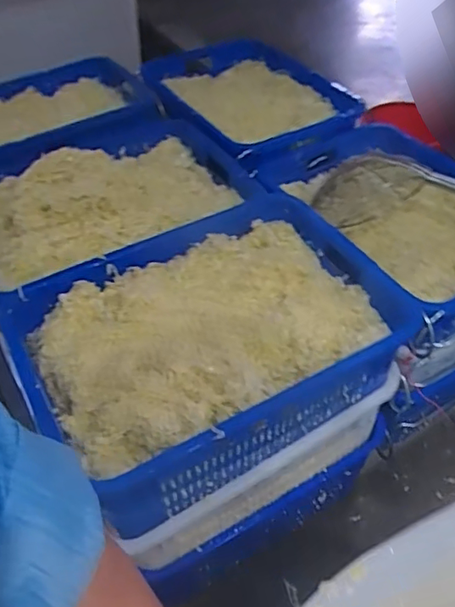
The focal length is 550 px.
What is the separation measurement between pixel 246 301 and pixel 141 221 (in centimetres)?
32.2

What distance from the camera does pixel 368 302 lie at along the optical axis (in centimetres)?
92.8

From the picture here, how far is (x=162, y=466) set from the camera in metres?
0.714

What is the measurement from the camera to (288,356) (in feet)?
2.817

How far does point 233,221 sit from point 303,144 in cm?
39.6

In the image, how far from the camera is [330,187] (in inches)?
49.59

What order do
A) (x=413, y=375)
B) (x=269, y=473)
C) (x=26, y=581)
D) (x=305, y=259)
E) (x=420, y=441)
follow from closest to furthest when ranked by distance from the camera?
(x=26, y=581) → (x=269, y=473) → (x=305, y=259) → (x=413, y=375) → (x=420, y=441)

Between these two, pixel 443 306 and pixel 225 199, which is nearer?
pixel 443 306

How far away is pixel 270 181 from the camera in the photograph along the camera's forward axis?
1.301 m

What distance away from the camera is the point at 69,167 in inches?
43.76

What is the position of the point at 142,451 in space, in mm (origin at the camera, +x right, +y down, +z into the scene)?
(-119, 208, 771)

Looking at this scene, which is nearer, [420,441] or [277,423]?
[277,423]

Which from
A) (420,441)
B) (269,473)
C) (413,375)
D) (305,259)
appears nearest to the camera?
(269,473)

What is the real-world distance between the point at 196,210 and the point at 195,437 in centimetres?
55.2

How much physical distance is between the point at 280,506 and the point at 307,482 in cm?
6.9

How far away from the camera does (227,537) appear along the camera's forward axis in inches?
39.59

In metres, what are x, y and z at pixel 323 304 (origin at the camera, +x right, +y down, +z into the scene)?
(0.158, 0.002, 0.901)

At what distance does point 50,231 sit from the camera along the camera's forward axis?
109.1cm

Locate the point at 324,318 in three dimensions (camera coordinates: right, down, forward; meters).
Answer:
(0.157, 0.024, 0.880)

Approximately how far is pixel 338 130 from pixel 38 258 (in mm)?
755

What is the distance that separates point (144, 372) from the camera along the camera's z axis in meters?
0.842

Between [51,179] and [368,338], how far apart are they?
70.1 centimetres
